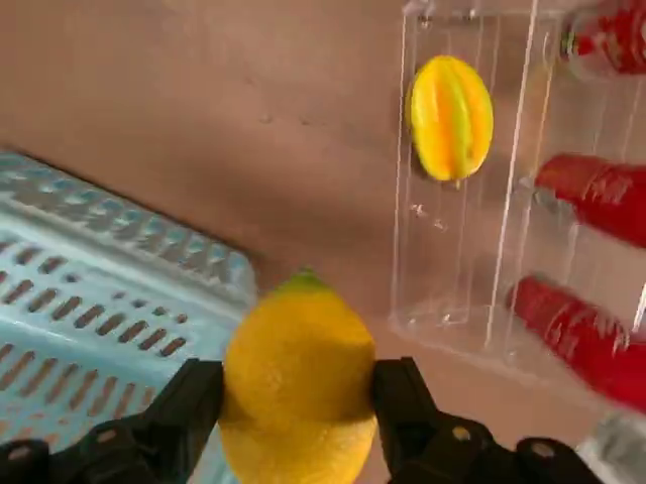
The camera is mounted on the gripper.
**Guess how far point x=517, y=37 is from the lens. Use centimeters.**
35.6 cm

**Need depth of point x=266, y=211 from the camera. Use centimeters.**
38.0 cm

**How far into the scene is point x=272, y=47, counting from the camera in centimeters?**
33.3 cm

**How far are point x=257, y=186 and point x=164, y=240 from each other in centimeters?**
10.9 cm

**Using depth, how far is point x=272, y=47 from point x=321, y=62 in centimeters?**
4.4 cm

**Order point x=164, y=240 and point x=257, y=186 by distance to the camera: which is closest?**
Point x=164, y=240

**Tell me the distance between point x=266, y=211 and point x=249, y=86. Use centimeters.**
11.4 cm

